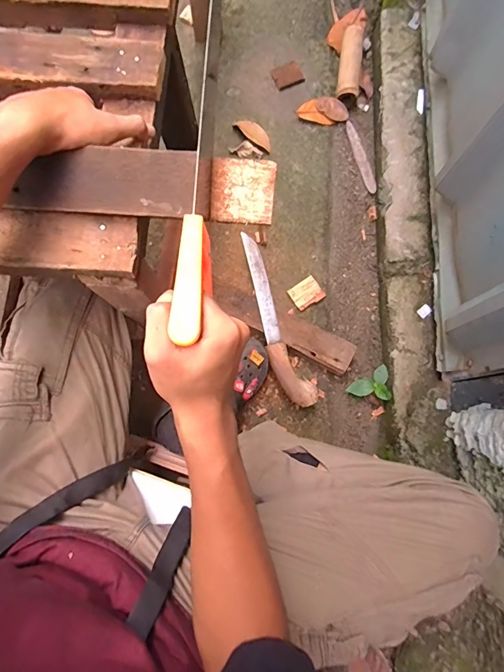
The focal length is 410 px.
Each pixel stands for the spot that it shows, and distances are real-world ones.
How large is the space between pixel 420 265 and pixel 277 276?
28.4 cm

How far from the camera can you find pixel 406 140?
2.779 feet

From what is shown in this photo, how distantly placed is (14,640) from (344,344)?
652mm

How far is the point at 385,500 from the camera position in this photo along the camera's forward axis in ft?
1.636

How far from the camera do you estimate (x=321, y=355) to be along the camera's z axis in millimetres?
779

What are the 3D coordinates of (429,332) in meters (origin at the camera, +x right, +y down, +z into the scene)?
(0.336, -0.007, 0.767)

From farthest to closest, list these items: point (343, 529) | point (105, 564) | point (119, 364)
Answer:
point (119, 364), point (343, 529), point (105, 564)

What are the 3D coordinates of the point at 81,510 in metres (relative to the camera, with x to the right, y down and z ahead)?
(-0.189, 0.193, 0.451)

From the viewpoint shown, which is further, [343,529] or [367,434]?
[367,434]

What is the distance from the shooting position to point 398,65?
88.1 cm

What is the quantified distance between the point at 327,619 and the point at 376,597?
0.058 m

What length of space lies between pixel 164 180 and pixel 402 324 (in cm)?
55.7

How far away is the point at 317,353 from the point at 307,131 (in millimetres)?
513

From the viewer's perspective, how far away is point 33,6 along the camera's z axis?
472 mm

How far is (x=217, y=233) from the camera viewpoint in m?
0.859

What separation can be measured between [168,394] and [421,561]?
352 millimetres

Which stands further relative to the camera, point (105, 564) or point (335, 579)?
point (335, 579)

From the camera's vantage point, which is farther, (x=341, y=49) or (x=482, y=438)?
(x=341, y=49)

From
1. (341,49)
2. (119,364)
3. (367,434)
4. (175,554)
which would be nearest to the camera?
(175,554)

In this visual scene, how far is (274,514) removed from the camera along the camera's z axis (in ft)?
1.629

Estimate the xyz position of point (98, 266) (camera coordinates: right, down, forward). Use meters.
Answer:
(-0.149, -0.067, 0.394)

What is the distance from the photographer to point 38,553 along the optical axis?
1.229 feet

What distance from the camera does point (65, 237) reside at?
40.0 cm
